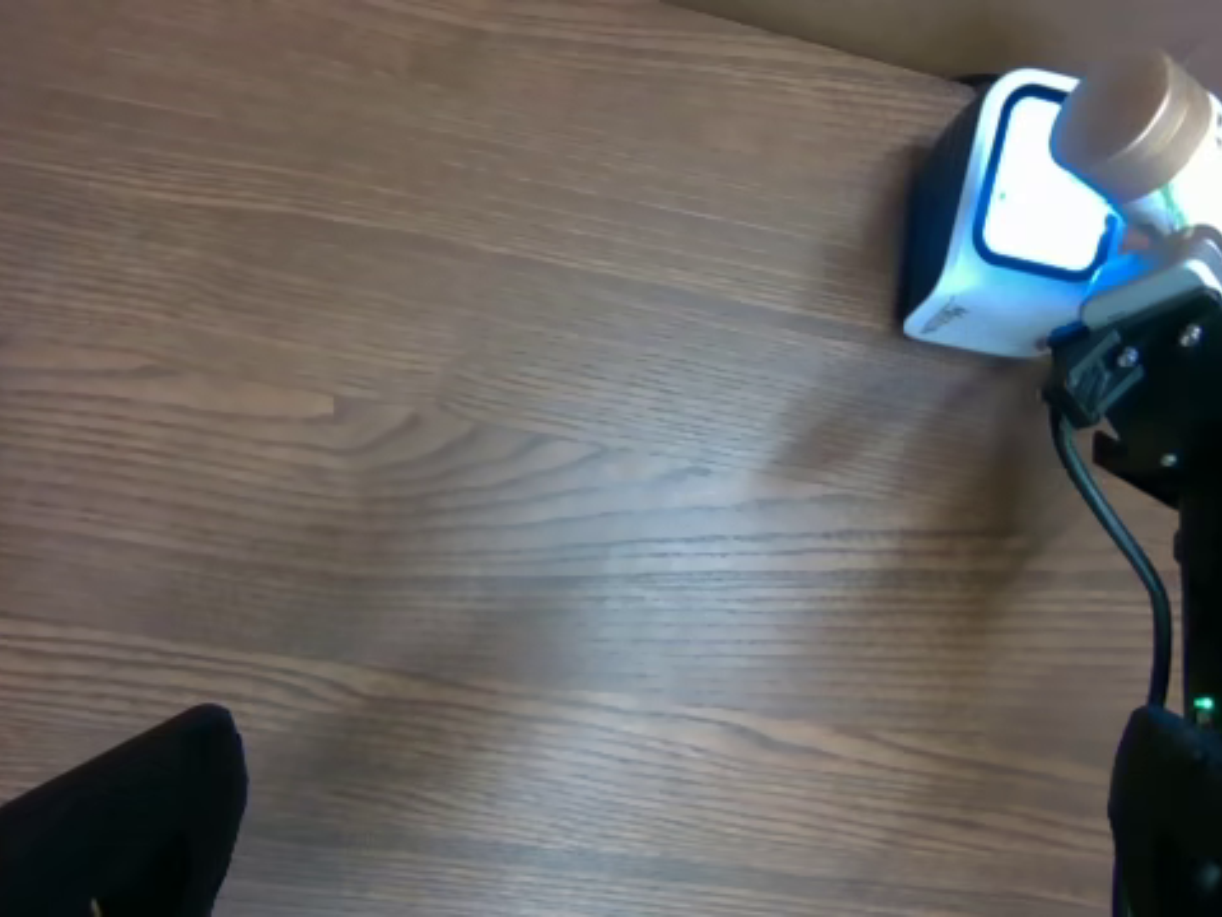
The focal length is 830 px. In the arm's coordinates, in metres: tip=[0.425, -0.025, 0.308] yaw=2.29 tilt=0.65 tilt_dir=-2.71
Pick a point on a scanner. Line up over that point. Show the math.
Scanner: at (1004, 217)
Spot straight below the gripper: (526, 631)
Gap right in the image ≈ 0.216 m
Gap up in the image ≈ 0.199 m
Image right, in the arm's axes = (cos(yaw), sin(yaw)) = (cos(2.29), sin(2.29)) = (-0.659, 0.752)
Image up, in the arm's axes = (-sin(yaw), cos(yaw)) = (-0.752, -0.659)
Move = gap right × image right + gap up × image up = 0.216 × (-0.659, 0.752) + 0.199 × (-0.752, -0.659) = (-0.292, 0.031) m
New position = tip + move = (0.425, -0.025) + (-0.292, 0.031) = (0.133, 0.006) m
Distance to move = √((-0.292)² + 0.031²) = 0.294 m
Lined up before moving (within 0.02 m)? 0.294 ≥ 0.02, so no
